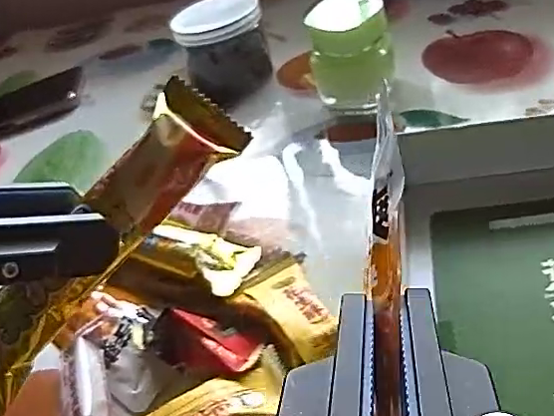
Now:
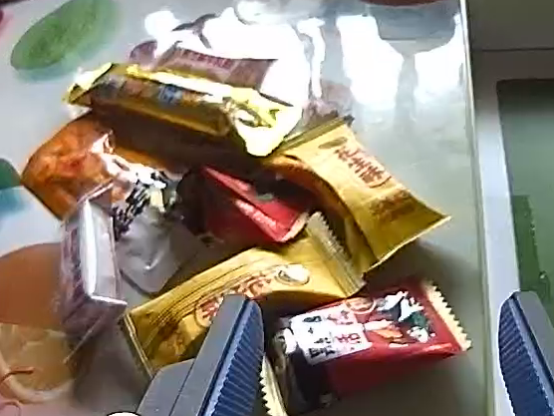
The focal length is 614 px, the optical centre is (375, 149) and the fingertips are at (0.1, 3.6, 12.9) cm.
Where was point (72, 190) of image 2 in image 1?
[69, 325]
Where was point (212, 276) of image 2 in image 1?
[184, 401]
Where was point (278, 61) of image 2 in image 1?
[240, 204]
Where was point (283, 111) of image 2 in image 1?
[243, 253]
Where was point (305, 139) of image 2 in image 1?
[261, 279]
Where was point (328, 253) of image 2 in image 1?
[278, 380]
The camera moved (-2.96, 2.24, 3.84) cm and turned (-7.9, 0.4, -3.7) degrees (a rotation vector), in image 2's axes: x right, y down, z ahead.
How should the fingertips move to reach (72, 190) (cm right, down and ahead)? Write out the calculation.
Same point in image 1: (69, 325)
Lens distortion: too large to triangulate
Depth ≈ 25.0 cm
Right of the camera ≈ -13.6 cm
Down from the camera ≈ 1.8 cm
From the fingertips = (right, down, depth) - fingertips = (-13.6, 1.8, 25.0) - (0.1, 3.6, 12.9) = (-13.7, -1.8, 12.1) cm
Between the fingers? no
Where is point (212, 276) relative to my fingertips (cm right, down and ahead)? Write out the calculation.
Same point in image 1: (184, 401)
Lens distortion: too large to triangulate
Depth ≈ 19.4 cm
Right of the camera ≈ -5.4 cm
Down from the camera ≈ 4.2 cm
From the fingertips = (right, down, depth) - fingertips = (-5.4, 4.2, 19.4) - (0.1, 3.6, 12.9) = (-5.5, 0.6, 6.5) cm
Between the fingers? no
